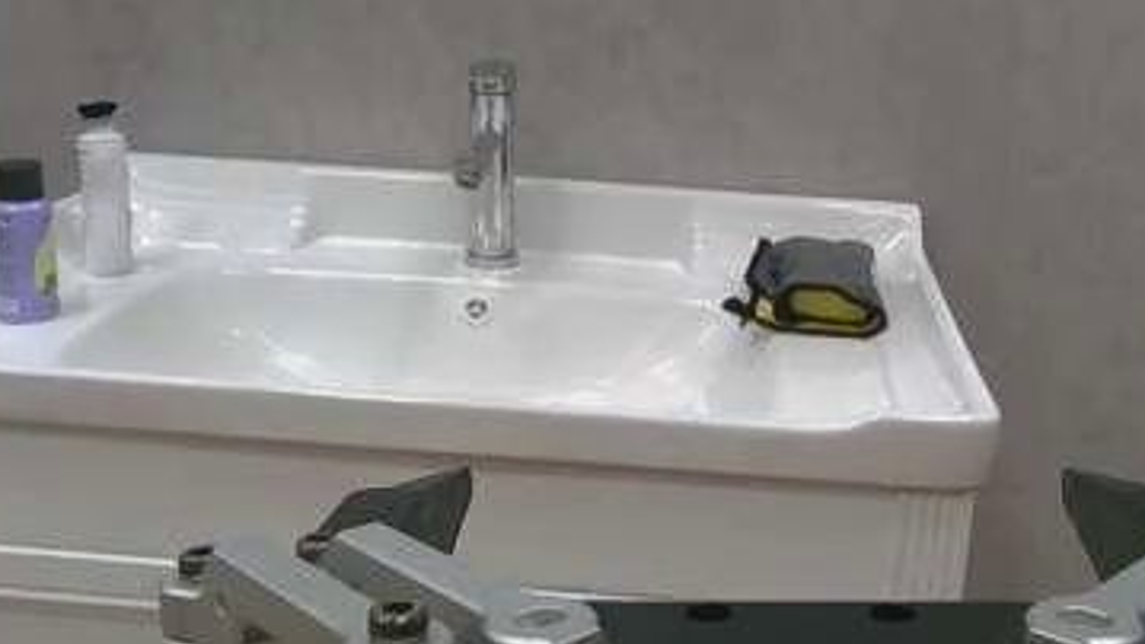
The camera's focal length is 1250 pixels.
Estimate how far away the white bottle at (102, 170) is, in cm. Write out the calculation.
Physical size ≈ 14.4 cm
Endpoints: (99, 102), (109, 274)
Size in the image = √((109 - 99)² + (274 - 102)²) = 172 px
Depth = focal length × physical size / size in the image = 1250 × 14.4 / 172 = 104.7 cm
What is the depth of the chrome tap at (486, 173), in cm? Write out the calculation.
Physical size ≈ 18.9 cm
Endpoints: (486, 62), (486, 266)
Size in the image = 266 - 62 = 204 px
Depth = focal length × physical size / size in the image = 1250 × 18.9 / 204 = 115.8 cm
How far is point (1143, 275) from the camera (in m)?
1.20
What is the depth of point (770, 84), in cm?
116.7
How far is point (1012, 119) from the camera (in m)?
1.17
